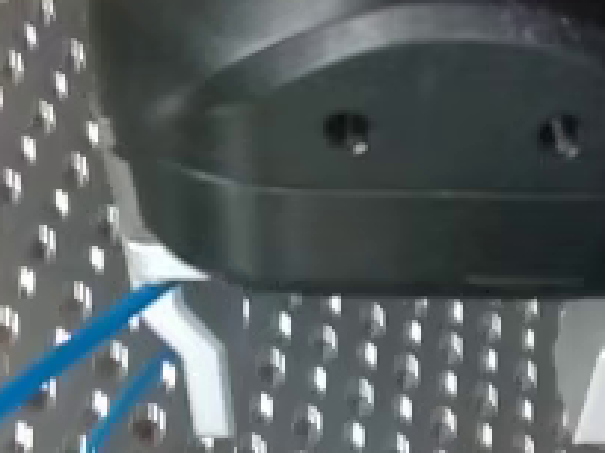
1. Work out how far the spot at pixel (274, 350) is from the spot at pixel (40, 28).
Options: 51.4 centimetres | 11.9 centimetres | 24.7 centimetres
11.9 centimetres
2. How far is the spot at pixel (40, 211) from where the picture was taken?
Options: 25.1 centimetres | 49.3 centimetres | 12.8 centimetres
25.1 centimetres
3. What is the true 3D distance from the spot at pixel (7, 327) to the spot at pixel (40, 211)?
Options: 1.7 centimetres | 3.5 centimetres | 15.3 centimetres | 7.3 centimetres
3.5 centimetres
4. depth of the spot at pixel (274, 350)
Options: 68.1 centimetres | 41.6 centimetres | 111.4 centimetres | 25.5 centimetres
25.5 centimetres
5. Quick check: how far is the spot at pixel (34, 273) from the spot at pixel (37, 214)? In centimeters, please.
1.8 centimetres
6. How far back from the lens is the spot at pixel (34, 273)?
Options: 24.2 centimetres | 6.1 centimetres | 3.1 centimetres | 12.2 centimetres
24.2 centimetres
